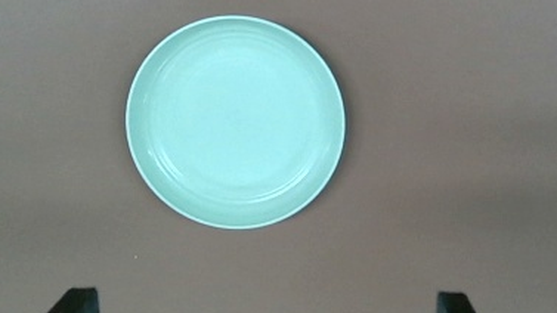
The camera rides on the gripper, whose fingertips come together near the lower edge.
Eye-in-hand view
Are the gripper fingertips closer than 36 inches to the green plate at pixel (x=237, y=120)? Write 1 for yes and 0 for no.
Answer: 1
